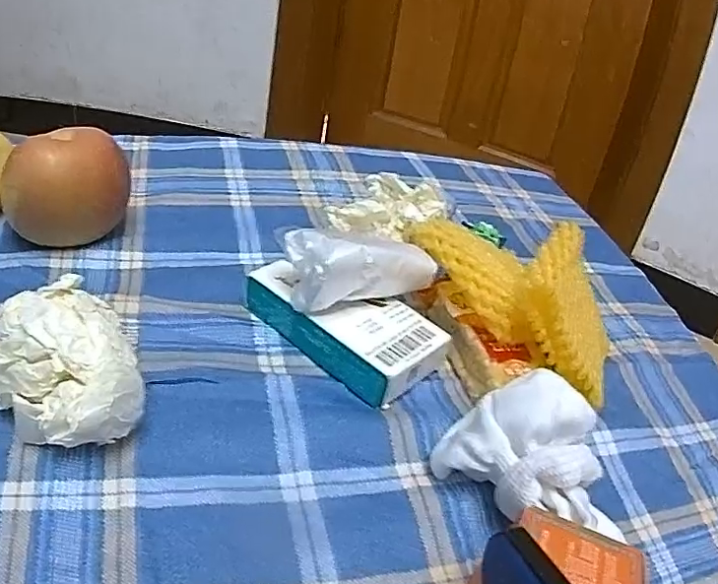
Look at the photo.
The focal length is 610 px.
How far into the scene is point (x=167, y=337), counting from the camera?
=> About 0.3 m.
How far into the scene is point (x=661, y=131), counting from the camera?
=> About 1.3 m.
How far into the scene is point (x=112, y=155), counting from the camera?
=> About 0.3 m.
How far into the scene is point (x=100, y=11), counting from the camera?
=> About 1.4 m.
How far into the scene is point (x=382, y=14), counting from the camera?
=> About 1.5 m.
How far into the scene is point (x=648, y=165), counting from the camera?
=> About 1.3 m.
